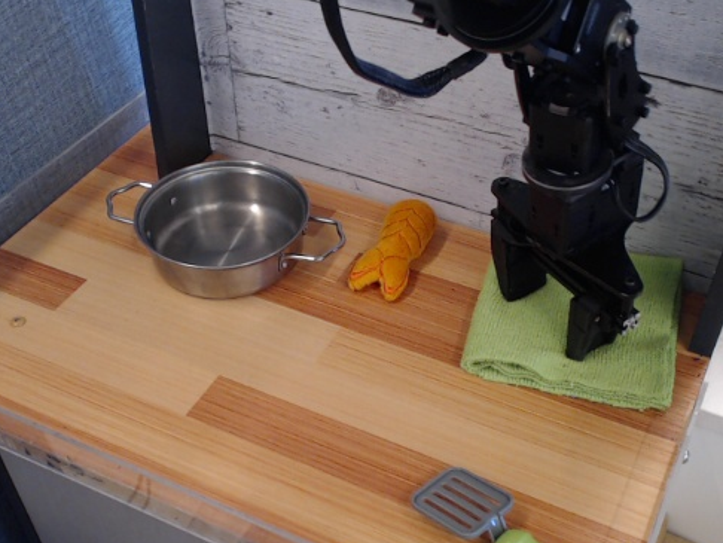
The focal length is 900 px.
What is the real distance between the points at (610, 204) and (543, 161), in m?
0.04
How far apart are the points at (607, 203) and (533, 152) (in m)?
0.05
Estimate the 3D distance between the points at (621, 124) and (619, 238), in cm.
6.6
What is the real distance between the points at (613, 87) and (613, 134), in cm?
2.8
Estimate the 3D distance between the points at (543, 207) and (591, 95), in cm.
6.1
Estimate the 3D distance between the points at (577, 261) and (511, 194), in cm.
6.0
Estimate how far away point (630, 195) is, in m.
0.43
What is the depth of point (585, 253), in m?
0.43
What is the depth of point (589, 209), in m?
0.42
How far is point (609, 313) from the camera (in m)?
0.43
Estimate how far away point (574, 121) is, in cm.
37.9
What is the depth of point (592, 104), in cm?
37.4
